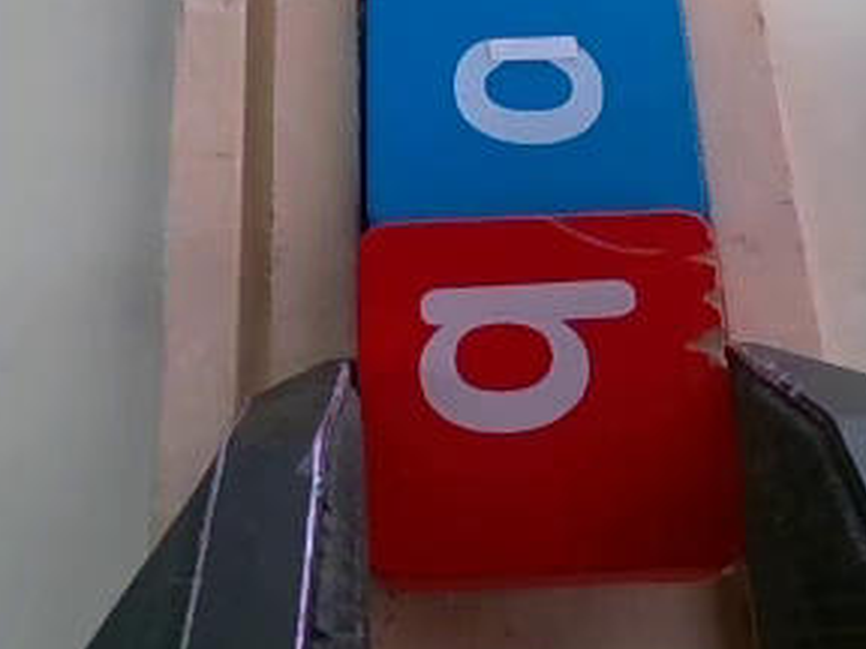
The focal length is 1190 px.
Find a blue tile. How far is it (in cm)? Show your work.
Location: (527, 82)
Edges: (366, 92), (691, 80)
Size in pixels = √((691 − 366)² + (92 − 80)²) = 325 px
True size ≈ 3.1 cm
Distance from the camera = focal length × true size / size in pixels = 1190 × 3.1 / 325 = 11.4 cm
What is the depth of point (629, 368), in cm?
9.6
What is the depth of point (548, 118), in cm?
11.2
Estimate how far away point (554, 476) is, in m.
0.092
